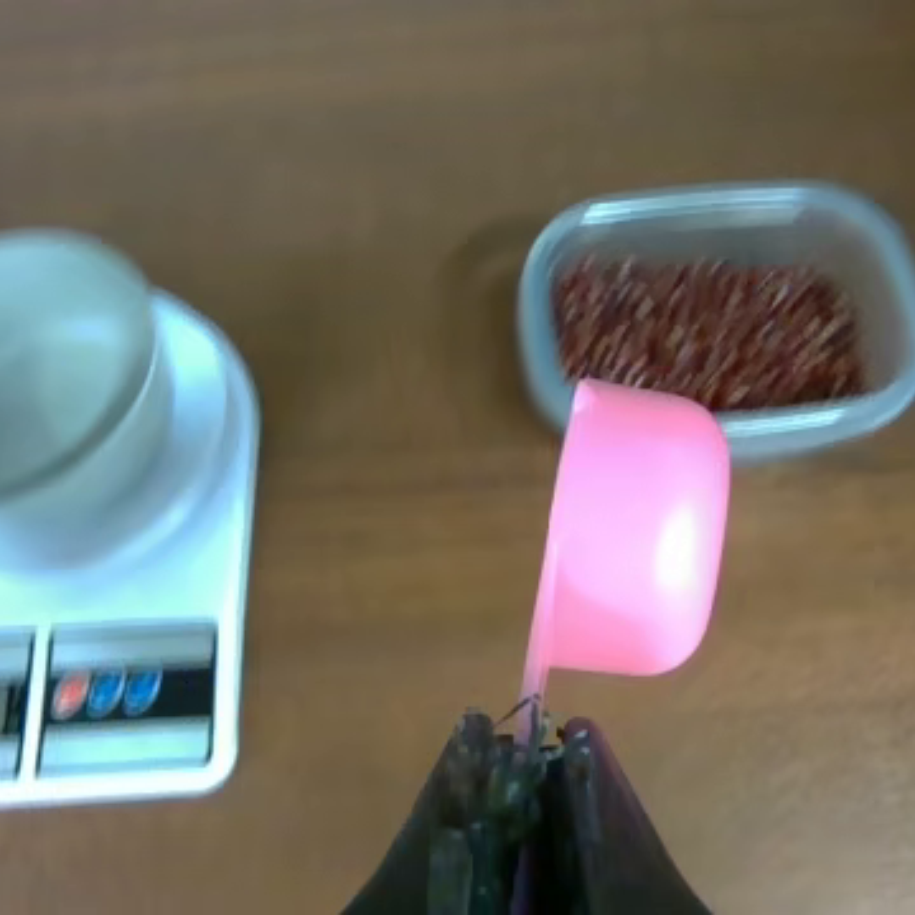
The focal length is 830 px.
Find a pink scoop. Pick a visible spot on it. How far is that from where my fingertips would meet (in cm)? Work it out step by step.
Where the fingertips would meet: at (540, 759), depth ≈ 9.5 cm
Pink scoop: at (641, 481), depth ≈ 10.9 cm
Ahead = object depth - fingertip depth = 10.9 - 9.5 = 1.4 cm
Right of the fingertips ≈ 1.3 cm
Down from the fingertips ≈ -3.2 cm
Distance = √(ahead² + right² + down²) = √(1.4² + 1.3² + (-3.2)²) = 3.7 cm
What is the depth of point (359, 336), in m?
0.418
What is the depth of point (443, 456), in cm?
39.0
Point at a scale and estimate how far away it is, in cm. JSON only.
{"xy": [44, 674], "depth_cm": 32.7}
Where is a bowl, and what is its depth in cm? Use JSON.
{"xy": [743, 224], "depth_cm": 37.0}
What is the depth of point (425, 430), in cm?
39.5
